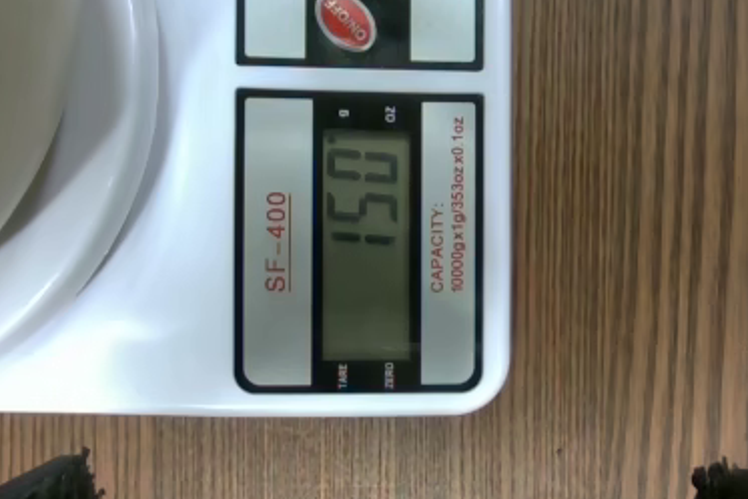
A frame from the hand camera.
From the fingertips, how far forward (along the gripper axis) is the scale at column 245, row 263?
Roughly 6.0 centimeters
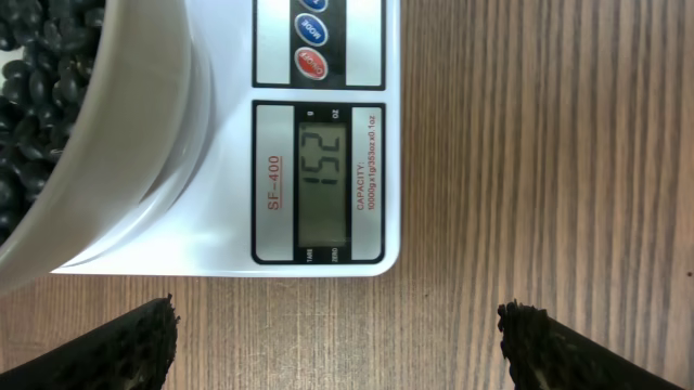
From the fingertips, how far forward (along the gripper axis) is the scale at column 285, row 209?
Roughly 5.8 centimeters
